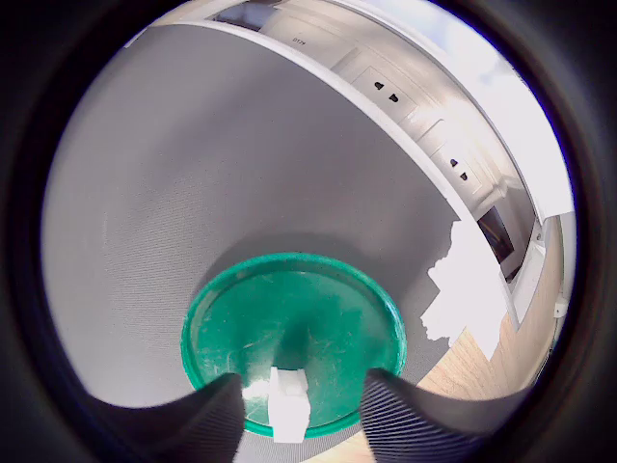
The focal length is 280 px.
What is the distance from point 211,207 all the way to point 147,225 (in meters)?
0.028

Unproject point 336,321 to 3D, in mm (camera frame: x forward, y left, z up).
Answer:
(89, -9, -28)

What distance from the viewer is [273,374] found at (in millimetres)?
86

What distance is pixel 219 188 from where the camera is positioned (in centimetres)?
8.4

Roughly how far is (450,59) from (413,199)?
10.9 centimetres

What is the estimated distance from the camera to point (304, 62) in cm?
8.6

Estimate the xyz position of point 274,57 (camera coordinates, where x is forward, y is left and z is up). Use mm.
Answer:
(85, 16, 76)

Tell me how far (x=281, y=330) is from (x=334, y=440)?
75 millimetres

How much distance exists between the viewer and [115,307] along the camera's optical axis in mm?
79

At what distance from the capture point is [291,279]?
8.7 cm

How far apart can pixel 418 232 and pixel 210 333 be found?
0.083 m

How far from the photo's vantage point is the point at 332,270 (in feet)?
0.285

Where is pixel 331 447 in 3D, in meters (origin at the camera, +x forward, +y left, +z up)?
(0.094, -0.010, -0.110)

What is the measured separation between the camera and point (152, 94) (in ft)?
0.256

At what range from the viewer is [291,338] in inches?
3.45

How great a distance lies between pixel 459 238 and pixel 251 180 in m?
0.084

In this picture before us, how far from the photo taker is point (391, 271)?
0.093 metres

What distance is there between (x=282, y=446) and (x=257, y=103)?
0.155 meters
